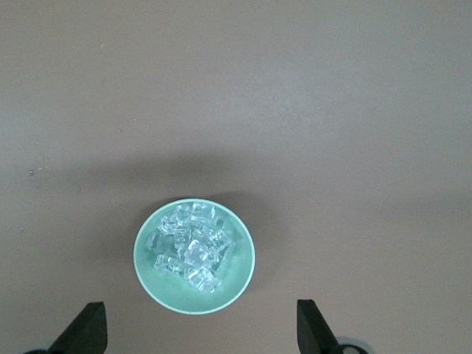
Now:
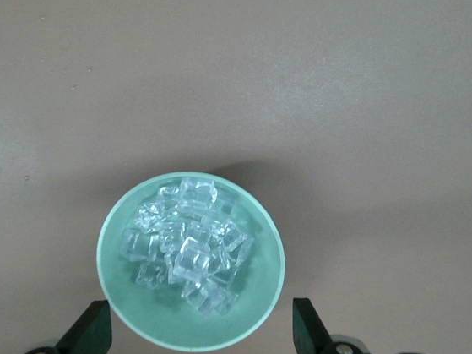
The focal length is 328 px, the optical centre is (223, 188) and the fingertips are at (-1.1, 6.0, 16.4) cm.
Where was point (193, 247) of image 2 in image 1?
[197, 246]
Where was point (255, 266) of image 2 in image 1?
[235, 261]
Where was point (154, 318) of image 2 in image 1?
[167, 290]
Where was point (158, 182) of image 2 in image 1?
[176, 204]
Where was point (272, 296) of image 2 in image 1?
[245, 282]
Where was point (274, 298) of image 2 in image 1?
[246, 283]
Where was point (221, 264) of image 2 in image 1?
[214, 258]
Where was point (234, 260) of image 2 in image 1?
[221, 257]
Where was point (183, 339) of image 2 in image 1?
[185, 306]
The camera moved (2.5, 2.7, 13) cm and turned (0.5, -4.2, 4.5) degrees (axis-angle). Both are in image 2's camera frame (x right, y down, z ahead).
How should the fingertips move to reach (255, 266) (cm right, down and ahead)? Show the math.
In image 1: (235, 261)
Lens distortion: small, but the point shifts too little to triangulate reliably
Estimated depth ≈ 24.9 cm
Right of the camera = (x − centre x) × depth / focal length = (255 − 223) × 24.9 / 328 = 2.4 cm
Down from the camera = (y − centre y) × depth / focal length = (266 − 188) × 24.9 / 328 = 5.9 cm
Offset = (right, down, depth) − fingertips = (2.4, 5.9, 24.9) − (-1.1, 6.0, 16.4) = (3.5, -0.1, 8.5) cm
Between the fingers? no
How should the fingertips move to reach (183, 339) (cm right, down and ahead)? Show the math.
In image 1: (185, 306)
Lens distortion: small
Without the rotation = (185, 306) rotated by (-0.5, 4.2, -4.5) degrees = (219, 310)
Disparity in x = 219 − 183 = 36 px
Pixels from centre = 219 − 223 = -4 px
Depth = (focal length × move right − pixels from centre × move ahead) / disparity = (328 × 2.5 − (-4) × 13) / 36 = (820 − (-52)) / 36 = 872 / 36 = 24.2 cm
Right of the camera = (x − centre x) × depth / focal length = (183 − 223) × 24.2 / 328 = -3.0 cm
Down from the camera = (y − centre y) × depth / focal length = (339 − 188) × 24.2 / 328 = 11.1 cm
Offset = (right, down, depth) − fingertips = (-3.0, 11.1, 24.2) − (-1.1, 6.0, 16.4) = (-1.9, 5.1, 7.8) cm
Between the fingers? no
